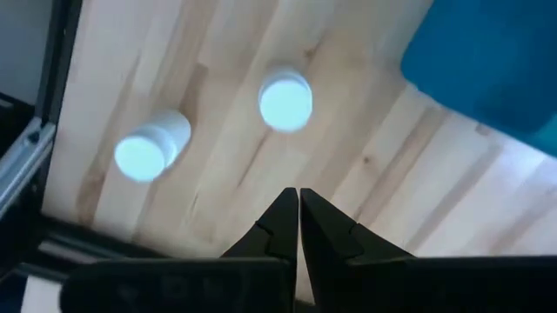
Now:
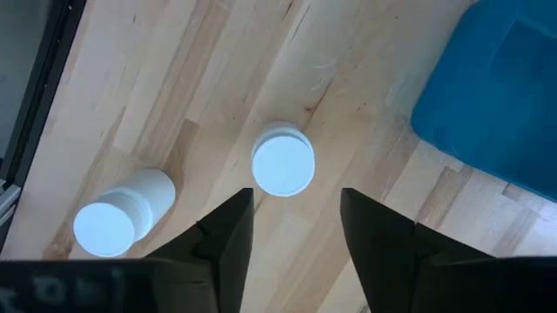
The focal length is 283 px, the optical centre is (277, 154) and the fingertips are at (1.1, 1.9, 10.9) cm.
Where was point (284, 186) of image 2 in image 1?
[287, 122]
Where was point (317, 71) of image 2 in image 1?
[316, 18]
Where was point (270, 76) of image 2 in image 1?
[272, 23]
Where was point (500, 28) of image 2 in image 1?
out of view
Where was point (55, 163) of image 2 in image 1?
[82, 105]
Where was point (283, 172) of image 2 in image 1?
[286, 111]
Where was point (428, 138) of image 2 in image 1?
[414, 81]
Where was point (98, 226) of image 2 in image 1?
[136, 156]
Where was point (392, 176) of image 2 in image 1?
[382, 114]
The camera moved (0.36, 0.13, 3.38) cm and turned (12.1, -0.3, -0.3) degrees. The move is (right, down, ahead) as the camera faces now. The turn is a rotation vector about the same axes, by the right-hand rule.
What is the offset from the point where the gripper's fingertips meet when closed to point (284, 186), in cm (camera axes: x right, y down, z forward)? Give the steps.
In image 1: (287, 122)
Lens distortion: small
With the camera's turn undone = (287, 122) rotated by (-12.1, 0.3, 0.3) degrees = (288, 182)
Disparity in x = 288 - 284 = 4 px, too small to triangulate
Depth ~ 15.4 cm
Right of the camera = (x - centre x) * depth / focal length = (284 - 277) * 15.4 / 283 = 0.4 cm
Down from the camera = (y - centre y) * depth / focal length = (186 - 154) * 15.4 / 283 = 1.7 cm
Offset = (right, down, depth) - fingertips = (0.4, 1.7, 15.4) - (1.1, 1.9, 10.9) = (-0.7, -0.2, 4.5) cm
Between the fingers? no
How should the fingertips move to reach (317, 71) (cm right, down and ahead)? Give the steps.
In image 1: (316, 18)
Lens distortion: small, but the point shifts too little to triangulate reliably
Depth ~ 21.5 cm
Right of the camera = (x - centre x) * depth / focal length = (317 - 277) * 21.5 / 283 = 3.0 cm
Down from the camera = (y - centre y) * depth / focal length = (71 - 154) * 21.5 / 283 = -6.3 cm
Offset = (right, down, depth) - fingertips = (3.0, -6.3, 21.5) - (1.1, 1.9, 10.9) = (1.9, -8.2, 10.6) cm
Between the fingers? no
